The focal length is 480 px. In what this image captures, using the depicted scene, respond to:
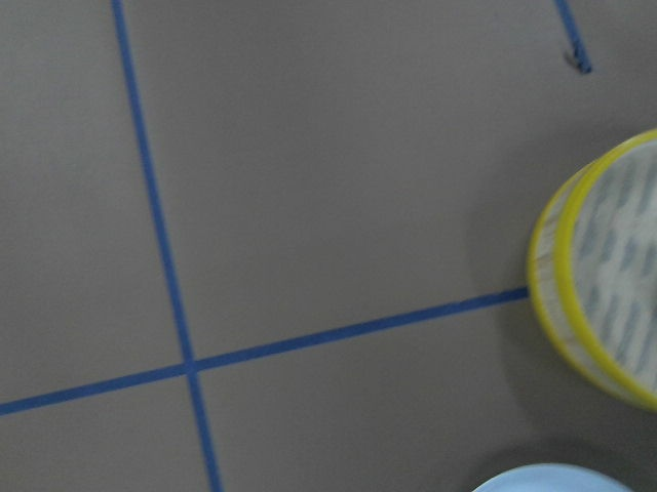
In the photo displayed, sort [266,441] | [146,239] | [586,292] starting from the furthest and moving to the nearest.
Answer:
[146,239]
[266,441]
[586,292]

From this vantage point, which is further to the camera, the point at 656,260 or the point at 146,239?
the point at 146,239

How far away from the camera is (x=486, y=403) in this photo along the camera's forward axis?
1.281 ft

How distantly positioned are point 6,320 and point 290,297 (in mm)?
258

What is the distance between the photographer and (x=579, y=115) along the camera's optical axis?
16.48 inches

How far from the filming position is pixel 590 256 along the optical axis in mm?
374

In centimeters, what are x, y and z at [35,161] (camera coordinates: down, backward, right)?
(-8.2, -44.7, -27.6)

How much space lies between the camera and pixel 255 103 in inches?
17.34

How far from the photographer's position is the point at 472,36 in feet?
1.428

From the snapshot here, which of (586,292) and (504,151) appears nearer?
(586,292)

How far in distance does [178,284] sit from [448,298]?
235 mm

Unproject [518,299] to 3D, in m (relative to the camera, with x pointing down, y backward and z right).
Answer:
(0.044, -0.399, 0.160)

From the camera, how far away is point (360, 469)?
0.390 m

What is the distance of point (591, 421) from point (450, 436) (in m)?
0.114

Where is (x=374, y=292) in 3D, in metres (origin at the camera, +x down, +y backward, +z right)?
(0.038, -0.409, 0.039)

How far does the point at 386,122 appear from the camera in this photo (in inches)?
16.90

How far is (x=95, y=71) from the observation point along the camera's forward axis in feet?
1.496

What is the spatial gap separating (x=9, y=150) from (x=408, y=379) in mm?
425

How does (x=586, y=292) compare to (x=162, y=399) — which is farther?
(x=162, y=399)

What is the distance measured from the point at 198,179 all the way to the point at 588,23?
15.02 inches

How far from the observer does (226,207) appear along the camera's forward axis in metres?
0.428

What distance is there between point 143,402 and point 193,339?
0.068m

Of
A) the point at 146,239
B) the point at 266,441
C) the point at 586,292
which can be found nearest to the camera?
the point at 586,292
